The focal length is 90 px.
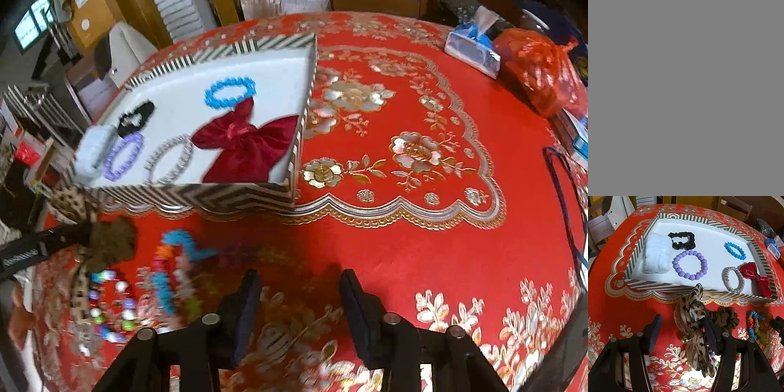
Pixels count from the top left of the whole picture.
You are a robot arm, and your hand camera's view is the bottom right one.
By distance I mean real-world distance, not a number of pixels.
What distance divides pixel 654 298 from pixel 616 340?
0.089 metres

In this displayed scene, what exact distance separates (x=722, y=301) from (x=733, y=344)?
0.345 ft

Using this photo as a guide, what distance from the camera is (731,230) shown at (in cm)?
21.9

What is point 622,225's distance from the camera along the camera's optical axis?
7.92 inches

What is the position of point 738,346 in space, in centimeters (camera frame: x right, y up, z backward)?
(4.8, -4.7, -6.5)

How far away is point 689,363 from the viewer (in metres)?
0.115

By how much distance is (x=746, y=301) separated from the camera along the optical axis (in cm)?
17.0

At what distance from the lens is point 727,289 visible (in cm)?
16.6

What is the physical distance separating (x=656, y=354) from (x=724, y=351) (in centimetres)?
10.3

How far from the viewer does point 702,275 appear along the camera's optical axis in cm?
16.3

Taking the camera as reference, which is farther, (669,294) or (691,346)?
(669,294)

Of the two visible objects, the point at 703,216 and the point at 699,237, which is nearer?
the point at 699,237

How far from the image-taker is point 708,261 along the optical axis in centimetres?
18.1

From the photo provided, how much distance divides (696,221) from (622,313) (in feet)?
0.952

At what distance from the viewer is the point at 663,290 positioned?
0.447 ft

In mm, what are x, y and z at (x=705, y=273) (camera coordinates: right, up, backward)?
(37, 37, -167)

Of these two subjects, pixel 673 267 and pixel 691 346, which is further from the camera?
pixel 673 267
